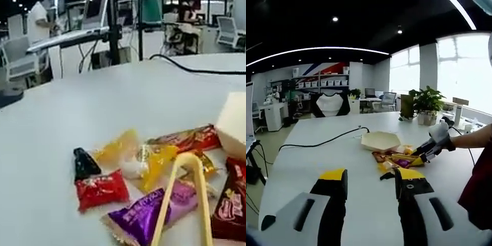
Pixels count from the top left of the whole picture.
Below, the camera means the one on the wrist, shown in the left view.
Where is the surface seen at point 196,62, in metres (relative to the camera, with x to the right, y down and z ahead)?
(0.216, -0.196, 0.615)

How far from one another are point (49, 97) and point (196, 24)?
4.357m

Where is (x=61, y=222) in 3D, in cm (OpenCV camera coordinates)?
(-5.4, 7.6, 15.4)

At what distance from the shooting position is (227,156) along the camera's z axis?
0.191 metres

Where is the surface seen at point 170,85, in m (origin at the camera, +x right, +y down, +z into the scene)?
(0.092, -0.074, 0.410)

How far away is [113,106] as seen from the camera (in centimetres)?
34.6

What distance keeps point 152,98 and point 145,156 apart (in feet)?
0.612

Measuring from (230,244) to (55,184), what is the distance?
16.2 centimetres

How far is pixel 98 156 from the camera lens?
0.719 feet

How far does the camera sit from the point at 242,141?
16.1cm

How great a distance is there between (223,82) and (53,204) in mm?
403

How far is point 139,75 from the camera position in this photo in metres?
0.509

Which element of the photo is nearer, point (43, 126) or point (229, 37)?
point (43, 126)

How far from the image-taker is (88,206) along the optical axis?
162 mm

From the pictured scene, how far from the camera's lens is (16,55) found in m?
2.438

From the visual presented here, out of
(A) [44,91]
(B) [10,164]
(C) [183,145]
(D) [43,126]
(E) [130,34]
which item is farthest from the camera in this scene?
(E) [130,34]

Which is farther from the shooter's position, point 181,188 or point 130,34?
point 130,34

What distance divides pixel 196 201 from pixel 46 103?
0.368 metres

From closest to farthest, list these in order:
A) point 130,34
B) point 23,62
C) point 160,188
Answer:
point 160,188, point 130,34, point 23,62

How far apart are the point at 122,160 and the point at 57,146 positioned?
0.107 meters

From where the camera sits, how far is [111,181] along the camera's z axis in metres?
0.174

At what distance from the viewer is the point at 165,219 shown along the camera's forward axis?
0.134 m
